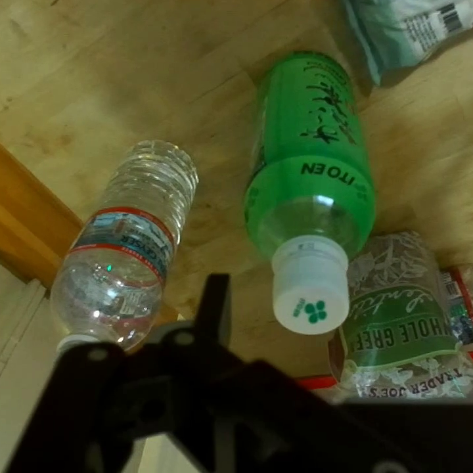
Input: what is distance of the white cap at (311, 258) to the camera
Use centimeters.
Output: About 18.8 centimeters
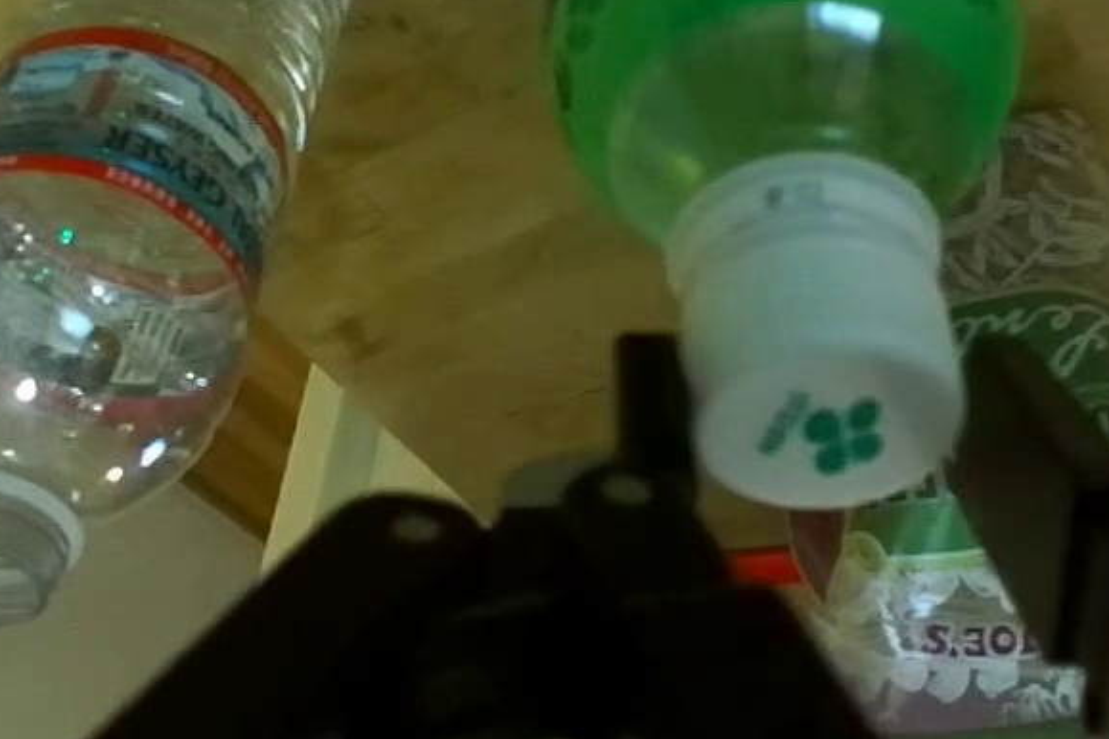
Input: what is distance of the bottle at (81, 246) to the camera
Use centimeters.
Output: About 23.2 centimeters
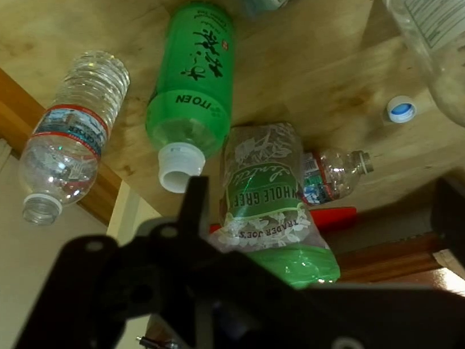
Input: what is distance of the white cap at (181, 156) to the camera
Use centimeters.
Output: About 26.7 centimeters
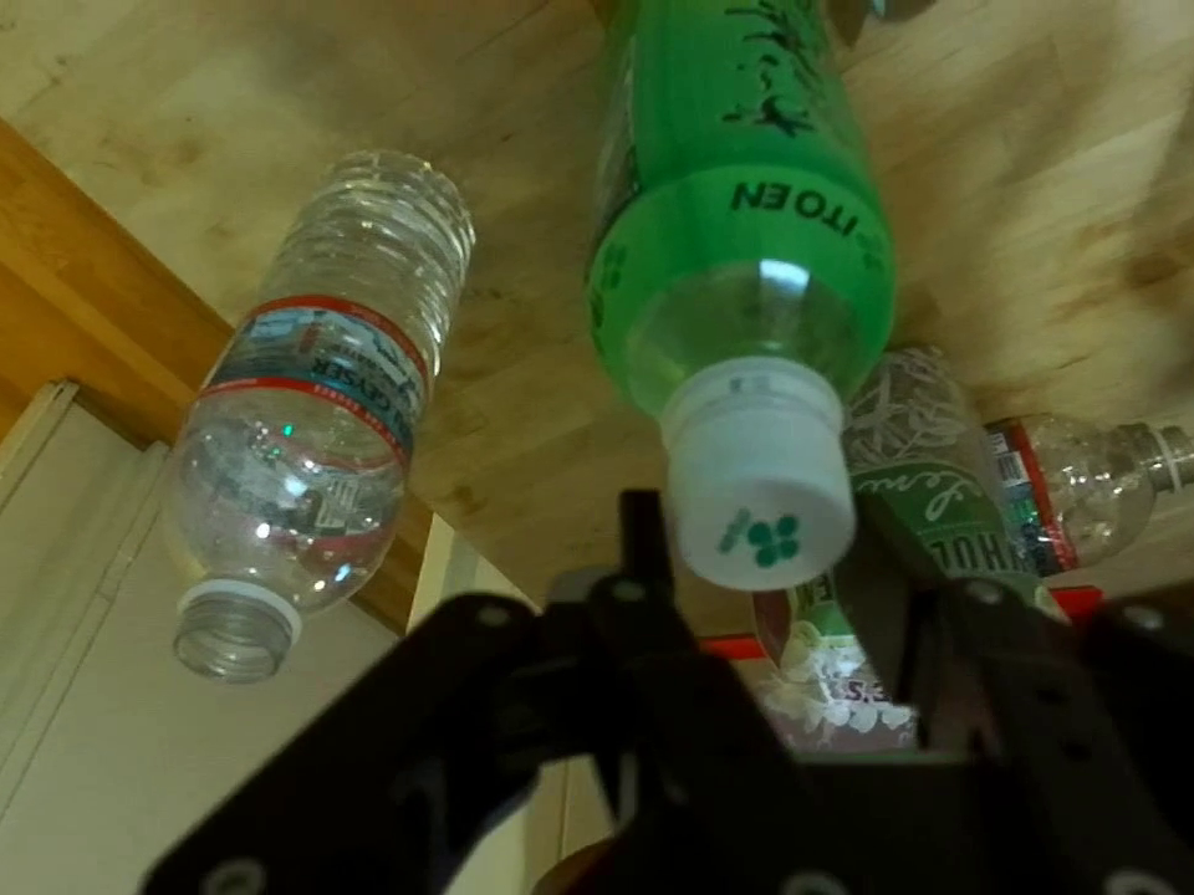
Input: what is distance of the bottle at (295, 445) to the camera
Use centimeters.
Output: About 23.1 centimeters
